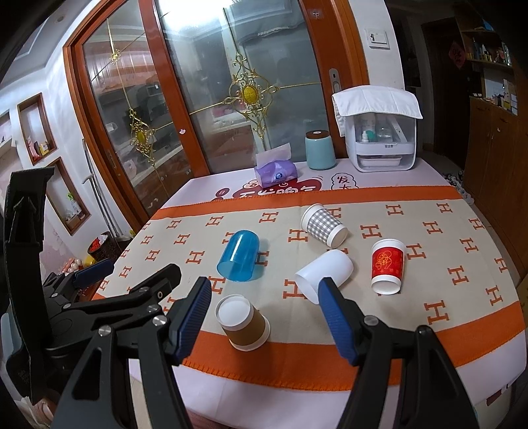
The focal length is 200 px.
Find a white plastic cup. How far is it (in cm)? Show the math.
Pixel: (334, 264)
Endpoints: (302, 292), (347, 255)
Span in pixels = √((347 - 302)² + (292 - 255)²) = 58 px
Physical span ≈ 10.2 cm
Depth = focal length · physical span / span in pixels = 200 · 10.2 / 58 = 35.2 cm
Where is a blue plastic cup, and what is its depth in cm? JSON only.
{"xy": [235, 265], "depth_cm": 37.8}
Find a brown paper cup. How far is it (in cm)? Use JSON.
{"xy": [246, 328], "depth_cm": 25.5}
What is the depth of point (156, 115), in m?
0.863
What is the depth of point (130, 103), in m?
0.789
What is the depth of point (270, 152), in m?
0.641
